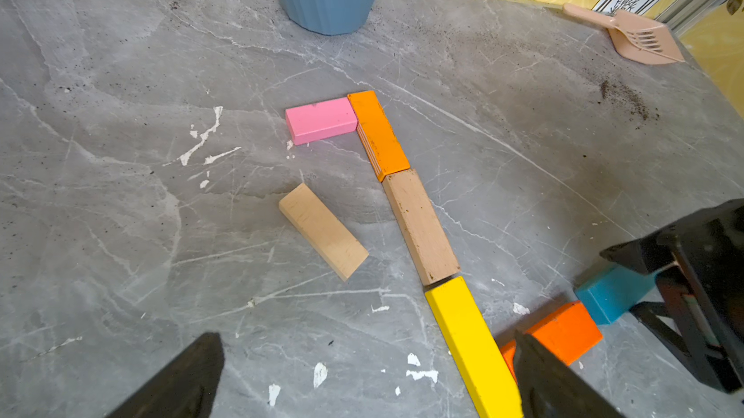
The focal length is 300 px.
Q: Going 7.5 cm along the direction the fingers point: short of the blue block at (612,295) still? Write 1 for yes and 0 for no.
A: 1
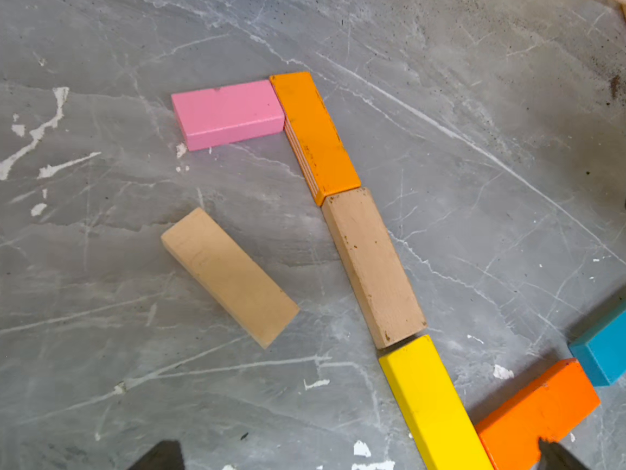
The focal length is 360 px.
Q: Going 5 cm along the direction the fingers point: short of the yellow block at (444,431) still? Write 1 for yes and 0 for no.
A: 1
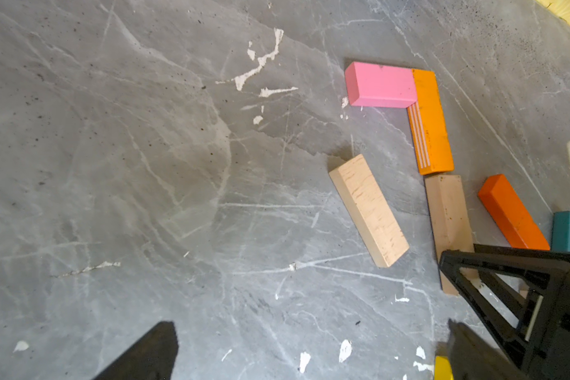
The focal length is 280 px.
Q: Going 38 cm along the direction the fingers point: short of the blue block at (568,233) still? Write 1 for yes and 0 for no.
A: 0
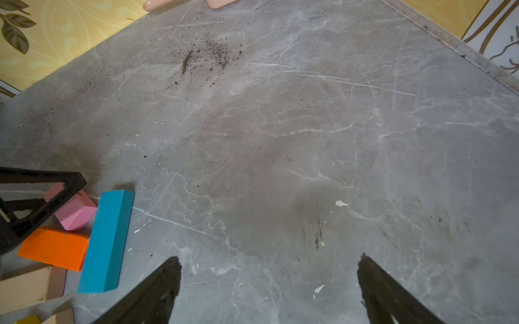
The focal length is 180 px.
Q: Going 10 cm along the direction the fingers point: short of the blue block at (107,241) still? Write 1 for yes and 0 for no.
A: 0
